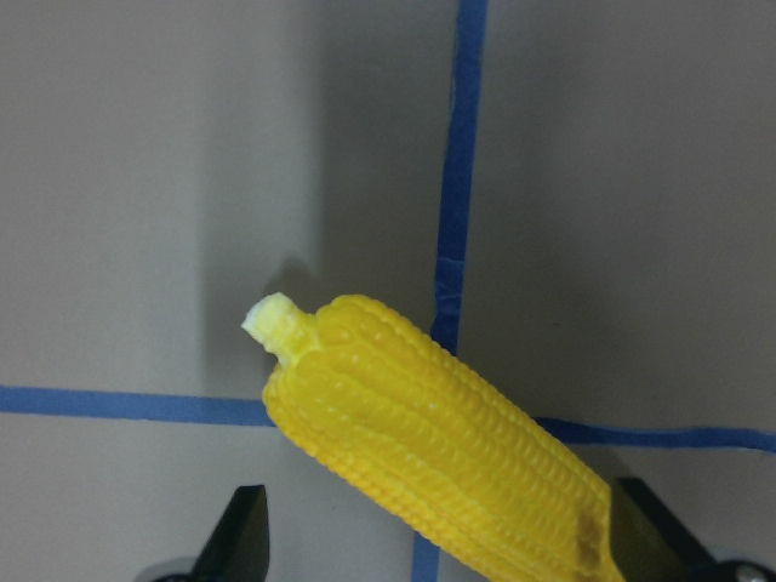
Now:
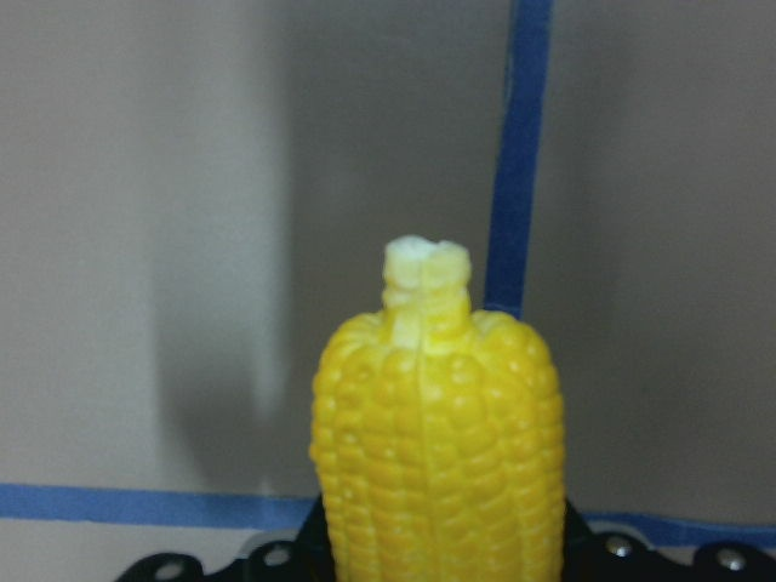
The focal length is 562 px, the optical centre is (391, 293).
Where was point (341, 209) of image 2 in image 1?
[332, 188]
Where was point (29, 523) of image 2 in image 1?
[101, 421]
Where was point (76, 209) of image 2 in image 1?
[142, 187]
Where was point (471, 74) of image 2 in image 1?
[425, 91]
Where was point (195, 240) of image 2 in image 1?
[227, 210]
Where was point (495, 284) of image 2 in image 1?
[444, 243]
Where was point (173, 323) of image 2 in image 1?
[211, 271]
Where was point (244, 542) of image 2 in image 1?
[260, 436]
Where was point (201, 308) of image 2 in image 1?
[231, 260]
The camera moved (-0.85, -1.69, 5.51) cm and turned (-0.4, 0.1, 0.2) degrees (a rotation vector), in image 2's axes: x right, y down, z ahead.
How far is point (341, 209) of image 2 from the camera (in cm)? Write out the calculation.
Match in image 1: (332, 188)
Lens distortion: small
With the camera's turn undone = (332, 188) rotated by (0.4, -0.1, -0.2) degrees = (331, 184)
Disparity in y = 184 − 209 = -25 px
Pixels from centre = 184 − 293 = -109 px
Depth = (focal length × move down − pixels from centre × move ahead) / disparity = (562 × (-1.69) − (-109) × 5.51) / (-25) = (-949.78 − (-600.59)) / (-25) = -349.19 / (-25) = 14.0 cm
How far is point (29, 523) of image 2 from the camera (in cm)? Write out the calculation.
Match in image 1: (101, 421)
Lens distortion: small
With the camera's turn undone = (101, 421) rotated by (0.4, -0.1, -0.2) degrees = (101, 418)
Disparity in y = 418 − 523 = -105 px
Pixels from centre = 418 − 293 = 125 px
Depth = (focal length × move down − pixels from centre × move ahead) / disparity = (562 × (-1.69) − 125 × 5.51) / (-105) = (-949.78 − 688.75) / (-105) = -1638.53 / (-105) = 15.6 cm
